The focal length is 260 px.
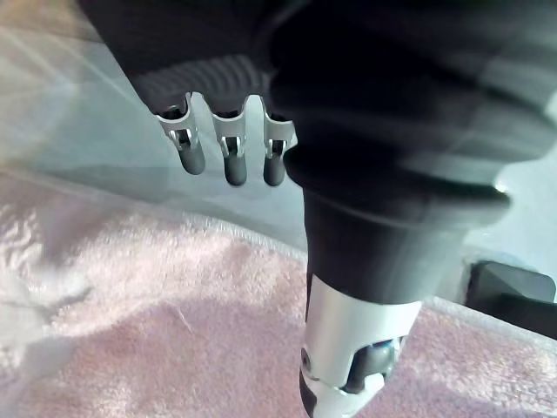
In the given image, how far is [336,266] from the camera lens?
75 millimetres

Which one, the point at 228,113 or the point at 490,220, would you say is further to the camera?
the point at 228,113

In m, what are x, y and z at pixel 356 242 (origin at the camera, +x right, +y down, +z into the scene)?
(0.019, 0.007, 0.069)

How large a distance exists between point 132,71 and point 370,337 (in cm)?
11.5

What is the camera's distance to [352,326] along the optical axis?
0.08 metres

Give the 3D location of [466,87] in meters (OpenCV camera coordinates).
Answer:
(0.034, -0.024, 0.049)

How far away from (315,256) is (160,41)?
0.08 metres

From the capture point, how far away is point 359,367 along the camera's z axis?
3.27 inches

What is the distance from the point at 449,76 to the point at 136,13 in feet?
0.24

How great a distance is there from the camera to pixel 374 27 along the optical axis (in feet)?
0.16

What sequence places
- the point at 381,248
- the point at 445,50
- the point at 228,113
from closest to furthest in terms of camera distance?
1. the point at 445,50
2. the point at 381,248
3. the point at 228,113

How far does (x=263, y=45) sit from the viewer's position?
63 mm

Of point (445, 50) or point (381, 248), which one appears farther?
point (381, 248)

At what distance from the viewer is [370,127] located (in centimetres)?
5.4

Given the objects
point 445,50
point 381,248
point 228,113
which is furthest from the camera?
point 228,113

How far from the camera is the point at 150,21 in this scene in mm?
66

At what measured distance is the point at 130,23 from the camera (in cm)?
6.7

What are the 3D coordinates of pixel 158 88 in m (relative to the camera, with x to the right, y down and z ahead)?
(-0.045, -0.046, 0.094)

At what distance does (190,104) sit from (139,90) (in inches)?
1.45

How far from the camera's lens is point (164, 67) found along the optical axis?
82 millimetres

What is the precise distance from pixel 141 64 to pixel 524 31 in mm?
96

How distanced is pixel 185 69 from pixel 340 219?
6.5 cm

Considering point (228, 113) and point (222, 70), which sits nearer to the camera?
point (222, 70)
